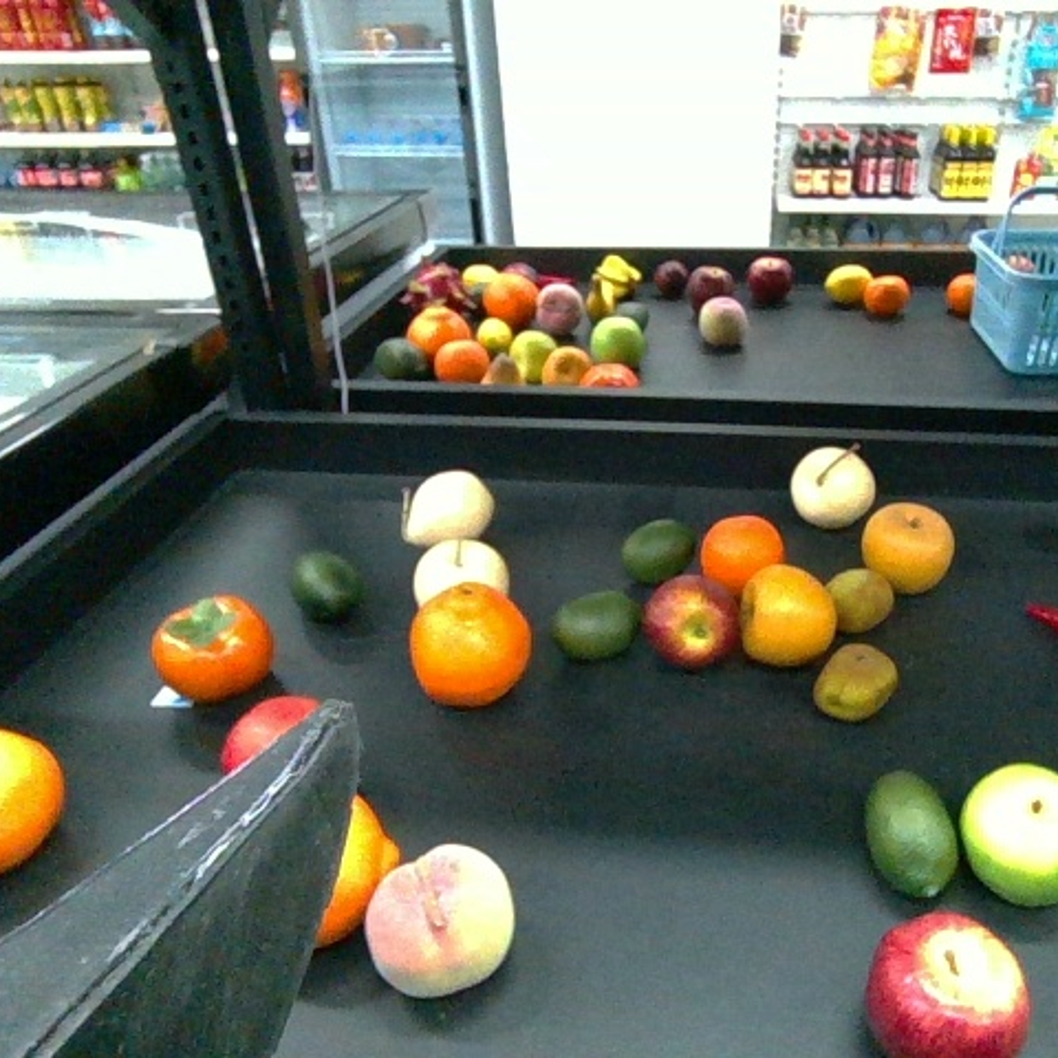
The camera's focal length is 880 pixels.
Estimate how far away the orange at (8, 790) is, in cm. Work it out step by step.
Physical span ~ 9.0 cm
Edges: (8, 730), (8, 869)
Span in the image = 869 - 730 = 139 px
Distance = focal length * physical span / span in the image = 880 * 9.0 / 139 = 57.0 cm
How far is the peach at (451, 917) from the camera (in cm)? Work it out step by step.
Physical span ~ 8.4 cm
Edges: (370, 958), (508, 889)
Span in the image = sqrt((508 - 370)**2 + (958 - 889)**2) = 154 px
Distance = focal length * physical span / span in the image = 880 * 8.4 / 154 = 48.0 cm
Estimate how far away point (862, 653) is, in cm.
72.3
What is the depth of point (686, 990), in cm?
51.3
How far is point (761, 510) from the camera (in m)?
1.053
